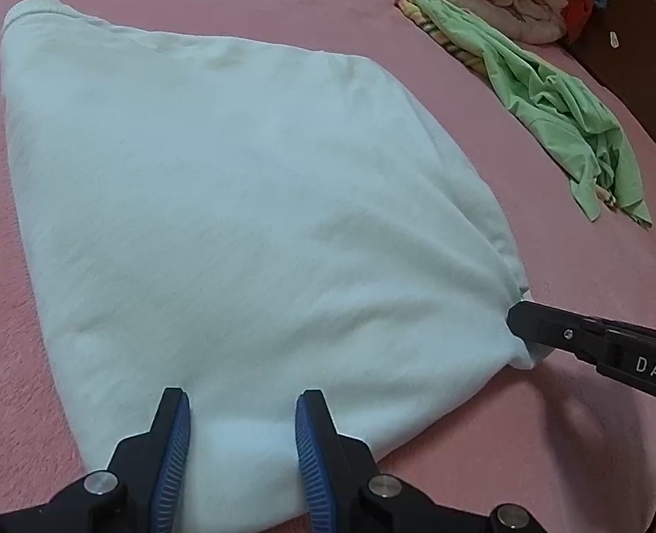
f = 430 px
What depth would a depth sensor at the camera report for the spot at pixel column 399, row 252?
18.1 centimeters
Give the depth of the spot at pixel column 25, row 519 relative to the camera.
5.4 centimeters
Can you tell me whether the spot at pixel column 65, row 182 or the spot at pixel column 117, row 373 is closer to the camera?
the spot at pixel column 117, row 373
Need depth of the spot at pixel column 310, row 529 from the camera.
13.0 centimeters
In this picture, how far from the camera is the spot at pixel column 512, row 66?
47.8 centimeters
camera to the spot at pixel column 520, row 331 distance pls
19.9 centimeters
